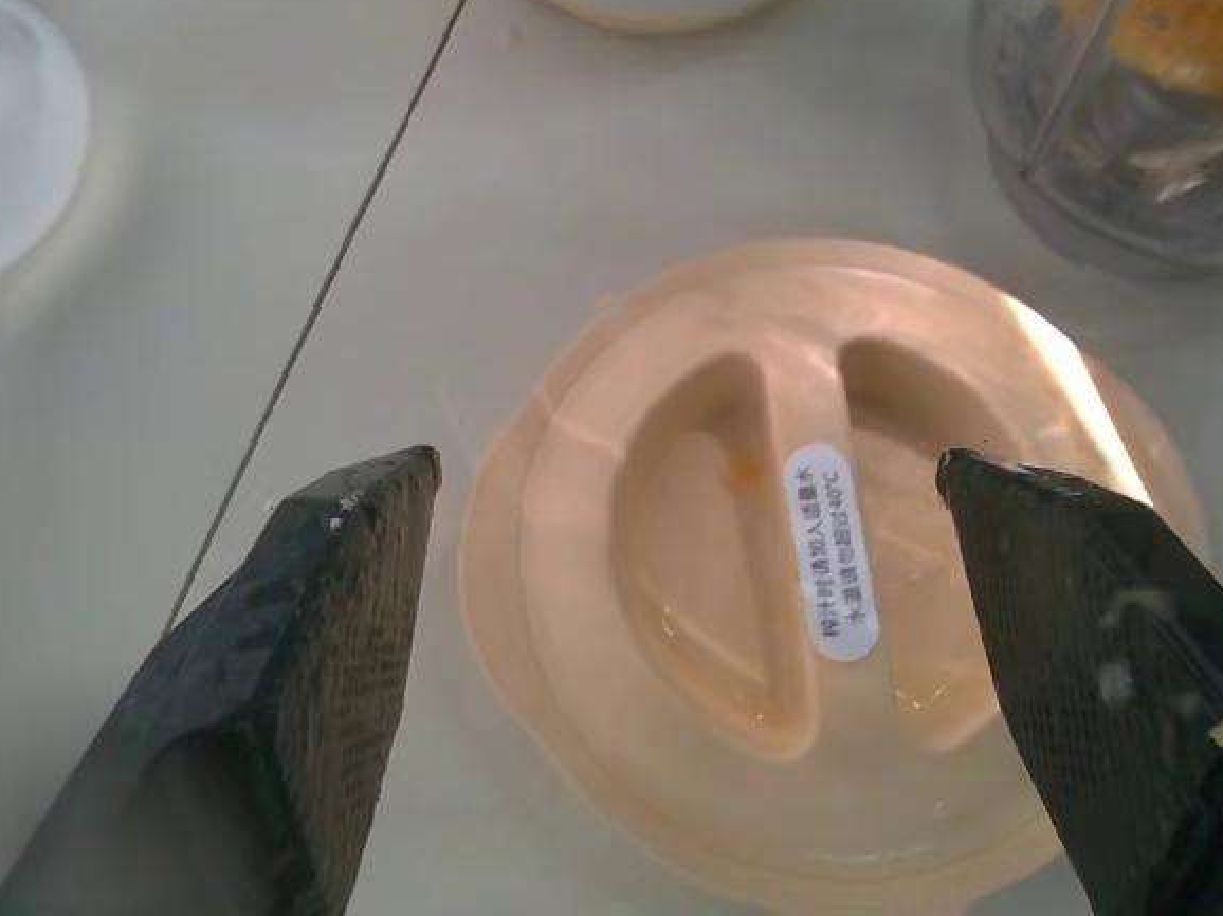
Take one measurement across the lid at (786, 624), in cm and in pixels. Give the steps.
True size ≈ 12.8 cm
Edges: (673, 862), (955, 270)
Size in the image = √((955 − 673)² + (862 − 270)²) = 656 px
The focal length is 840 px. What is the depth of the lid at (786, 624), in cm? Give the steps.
Distance from the camera = focal length × true size / size in the image = 840 × 12.8 / 656 = 16.4 cm
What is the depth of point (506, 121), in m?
0.227
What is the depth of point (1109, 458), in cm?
15.7
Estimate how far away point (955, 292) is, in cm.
17.1
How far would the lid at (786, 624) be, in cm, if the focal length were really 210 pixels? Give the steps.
Distance from the camera = focal length × true size / size in the image = 210 × 12.8 / 656 = 4.1 cm
